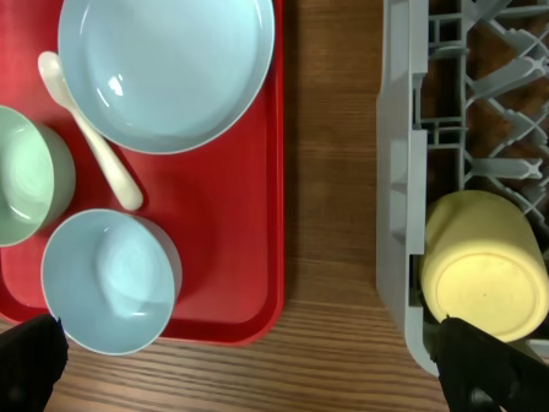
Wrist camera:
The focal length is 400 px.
**How far is the yellow cup seen at x=484, y=276 from where the picture was taken? Tell me briefly.**
Around 19.6cm.

**Is the yellow cup seen at x=484, y=276 to your left, gripper-wise? (Y/N)**
N

